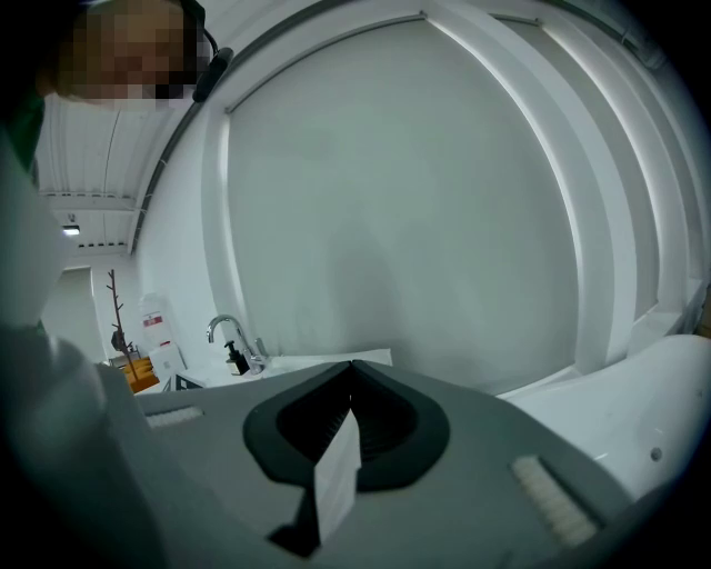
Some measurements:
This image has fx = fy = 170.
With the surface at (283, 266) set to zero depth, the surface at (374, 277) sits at -5.0 inches.
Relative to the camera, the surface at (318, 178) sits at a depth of 24.4 inches.
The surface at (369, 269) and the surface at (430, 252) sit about 8.4 inches from each other.
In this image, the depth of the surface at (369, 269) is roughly 23.0 inches.
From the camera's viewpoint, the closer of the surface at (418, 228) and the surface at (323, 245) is the surface at (418, 228).
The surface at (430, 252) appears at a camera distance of 20.2 inches.
